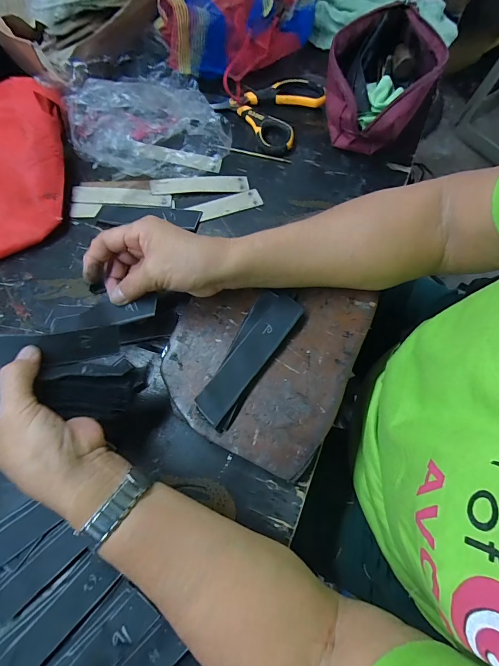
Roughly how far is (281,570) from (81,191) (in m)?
0.456

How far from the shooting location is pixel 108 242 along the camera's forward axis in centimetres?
30.7

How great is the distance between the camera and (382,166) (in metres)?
0.427

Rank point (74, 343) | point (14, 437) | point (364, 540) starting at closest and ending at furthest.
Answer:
point (14, 437) < point (74, 343) < point (364, 540)

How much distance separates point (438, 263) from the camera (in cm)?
32.2

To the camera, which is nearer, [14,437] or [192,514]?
[14,437]

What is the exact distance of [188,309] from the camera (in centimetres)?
35.3

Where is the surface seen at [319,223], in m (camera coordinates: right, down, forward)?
(0.063, -0.099, 0.310)

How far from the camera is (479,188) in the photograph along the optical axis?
28.8 centimetres

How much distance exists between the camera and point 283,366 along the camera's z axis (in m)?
0.326

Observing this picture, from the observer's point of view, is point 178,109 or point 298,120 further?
point 298,120

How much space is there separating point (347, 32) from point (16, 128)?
40.4cm

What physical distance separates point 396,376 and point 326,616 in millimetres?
199

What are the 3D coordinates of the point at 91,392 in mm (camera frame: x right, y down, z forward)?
(-125, 47, 272)

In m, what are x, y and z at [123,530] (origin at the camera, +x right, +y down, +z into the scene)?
(-0.083, 0.130, 0.226)

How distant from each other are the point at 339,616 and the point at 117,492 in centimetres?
17.8

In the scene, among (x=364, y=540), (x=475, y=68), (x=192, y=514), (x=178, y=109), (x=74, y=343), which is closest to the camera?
(x=192, y=514)

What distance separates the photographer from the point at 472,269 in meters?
0.313

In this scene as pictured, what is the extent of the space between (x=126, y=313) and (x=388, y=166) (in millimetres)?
358

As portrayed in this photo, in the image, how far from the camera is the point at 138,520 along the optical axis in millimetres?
231

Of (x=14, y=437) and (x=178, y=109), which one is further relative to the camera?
(x=178, y=109)

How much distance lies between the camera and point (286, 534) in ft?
0.962

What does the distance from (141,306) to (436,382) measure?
263 millimetres
